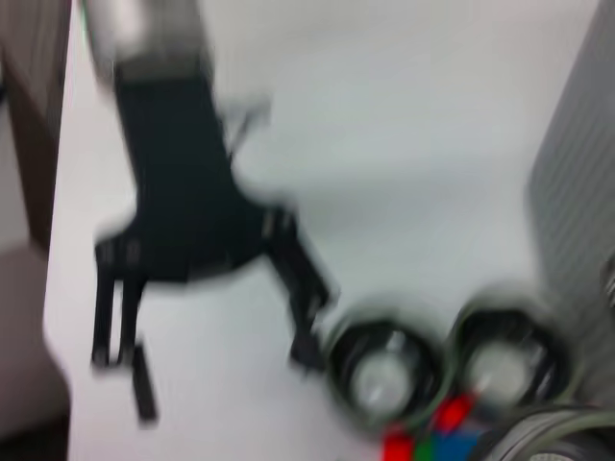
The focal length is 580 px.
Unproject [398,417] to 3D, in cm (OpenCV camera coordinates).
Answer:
(5.4, 11.7, 37.5)

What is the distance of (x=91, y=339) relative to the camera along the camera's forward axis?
0.412 meters

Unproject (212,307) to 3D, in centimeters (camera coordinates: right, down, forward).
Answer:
(-7.2, 5.3, 41.9)

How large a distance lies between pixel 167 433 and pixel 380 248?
0.195 metres

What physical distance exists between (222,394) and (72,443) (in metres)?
0.099

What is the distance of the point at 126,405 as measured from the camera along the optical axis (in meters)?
0.389

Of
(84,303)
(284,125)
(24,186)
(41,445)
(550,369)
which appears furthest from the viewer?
(41,445)

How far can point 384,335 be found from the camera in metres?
0.389

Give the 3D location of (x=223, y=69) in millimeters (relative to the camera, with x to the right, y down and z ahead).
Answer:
(-81, -150, 530)

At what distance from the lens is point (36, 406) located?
1.020 metres

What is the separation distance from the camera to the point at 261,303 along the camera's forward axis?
0.419 meters

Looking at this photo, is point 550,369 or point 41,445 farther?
point 41,445

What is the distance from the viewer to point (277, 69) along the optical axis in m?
0.527

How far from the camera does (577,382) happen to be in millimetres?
334

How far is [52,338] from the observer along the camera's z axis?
1.363 ft

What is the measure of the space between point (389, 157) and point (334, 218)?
0.072m

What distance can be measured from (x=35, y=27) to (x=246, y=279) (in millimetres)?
1584

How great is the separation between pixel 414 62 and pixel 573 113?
23.2 centimetres

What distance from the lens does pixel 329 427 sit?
1.233ft

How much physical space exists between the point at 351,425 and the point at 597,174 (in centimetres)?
21.0

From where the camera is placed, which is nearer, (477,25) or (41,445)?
(477,25)

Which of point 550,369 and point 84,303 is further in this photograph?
point 84,303

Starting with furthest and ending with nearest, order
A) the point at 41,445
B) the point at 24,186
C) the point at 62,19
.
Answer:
the point at 62,19 → the point at 41,445 → the point at 24,186
